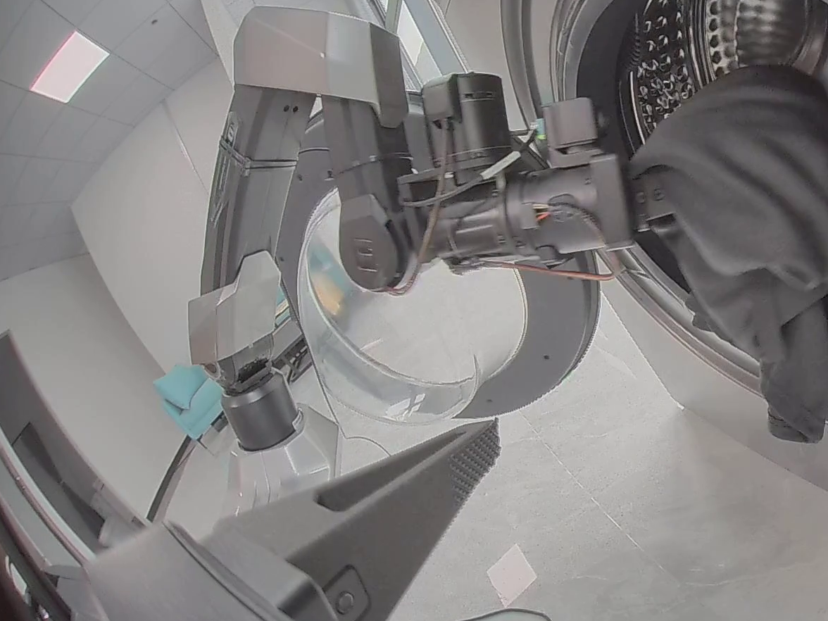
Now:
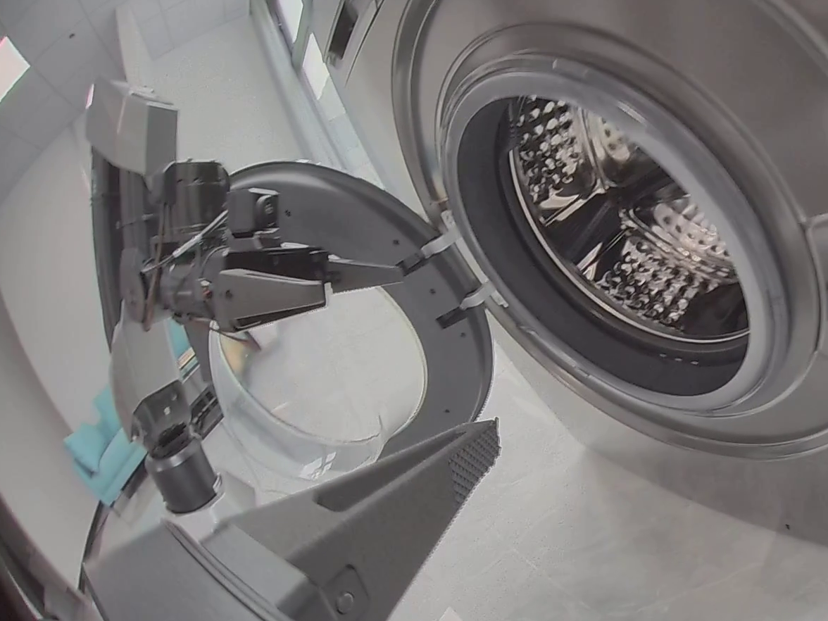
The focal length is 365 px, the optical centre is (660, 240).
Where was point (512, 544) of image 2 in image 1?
[596, 498]
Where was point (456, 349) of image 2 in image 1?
[561, 292]
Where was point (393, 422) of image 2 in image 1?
[488, 366]
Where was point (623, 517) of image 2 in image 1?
[715, 483]
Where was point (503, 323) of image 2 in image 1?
[612, 267]
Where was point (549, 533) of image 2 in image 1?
[635, 490]
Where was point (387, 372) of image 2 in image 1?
[487, 313]
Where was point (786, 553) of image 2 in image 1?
out of view
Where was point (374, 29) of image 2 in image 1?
out of view
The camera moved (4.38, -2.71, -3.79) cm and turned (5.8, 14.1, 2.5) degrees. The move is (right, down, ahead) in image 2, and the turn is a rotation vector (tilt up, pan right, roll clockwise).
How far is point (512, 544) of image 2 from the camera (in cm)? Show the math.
Same point in image 1: (596, 498)
Lens distortion: too large to triangulate
Estimated depth ≈ 50.3 cm
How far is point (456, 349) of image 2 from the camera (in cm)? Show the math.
Same point in image 1: (561, 292)
Lens distortion: too large to triangulate
Estimated depth ≈ 38.8 cm
